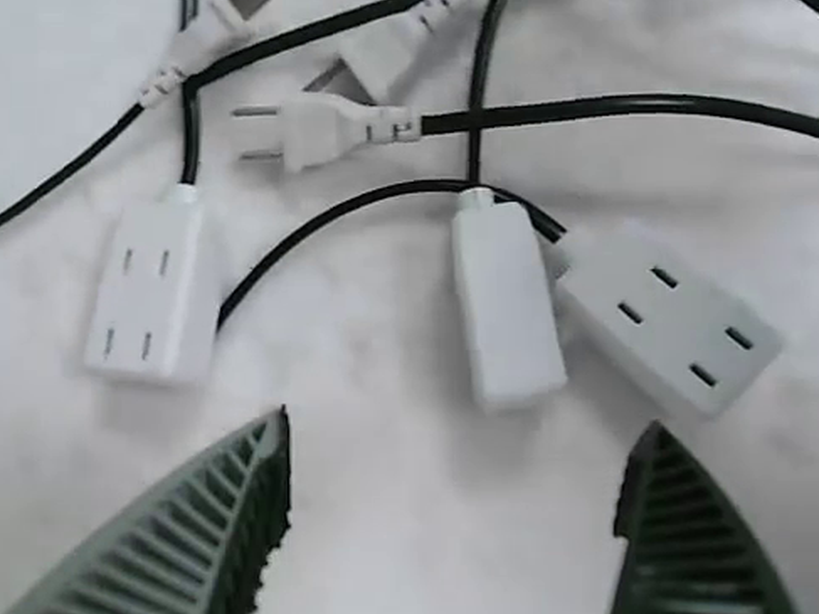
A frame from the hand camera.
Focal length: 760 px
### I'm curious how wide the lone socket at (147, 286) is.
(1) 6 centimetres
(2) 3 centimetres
2

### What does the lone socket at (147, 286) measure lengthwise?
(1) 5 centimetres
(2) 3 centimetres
1

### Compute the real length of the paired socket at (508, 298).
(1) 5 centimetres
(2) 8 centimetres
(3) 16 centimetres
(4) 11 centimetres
1

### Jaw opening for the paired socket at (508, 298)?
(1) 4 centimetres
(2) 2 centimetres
2

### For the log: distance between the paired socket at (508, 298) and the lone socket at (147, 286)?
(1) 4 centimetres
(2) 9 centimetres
2

